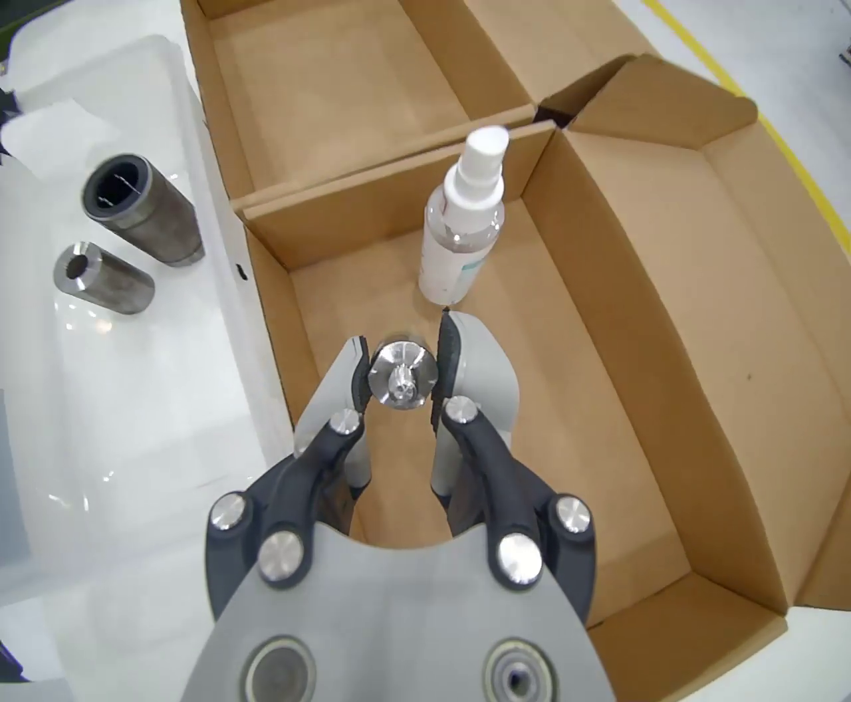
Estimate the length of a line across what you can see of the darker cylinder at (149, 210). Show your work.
True span ≈ 5.0 cm
Endpoints: (130, 242), (168, 180)
Apparent span = √((168 − 130)² + (242 − 180)²) = 73 px
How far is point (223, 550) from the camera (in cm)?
6.3
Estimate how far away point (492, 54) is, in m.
0.23
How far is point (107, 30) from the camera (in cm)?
32.2
